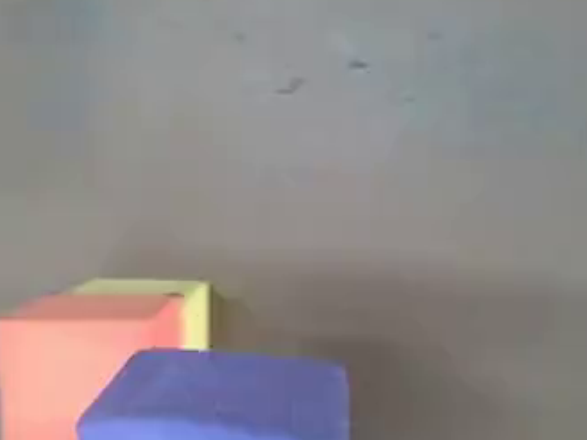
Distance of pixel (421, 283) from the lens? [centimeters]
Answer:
Roughly 36.3 centimeters.
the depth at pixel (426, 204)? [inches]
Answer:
Roughly 14.2 inches.
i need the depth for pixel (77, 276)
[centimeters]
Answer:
Roughly 37.6 centimeters.
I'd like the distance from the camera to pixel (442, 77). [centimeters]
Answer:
Roughly 35.6 centimeters.
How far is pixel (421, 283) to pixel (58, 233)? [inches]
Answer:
Roughly 7.8 inches.
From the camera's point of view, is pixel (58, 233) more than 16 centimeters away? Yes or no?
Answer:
Yes.
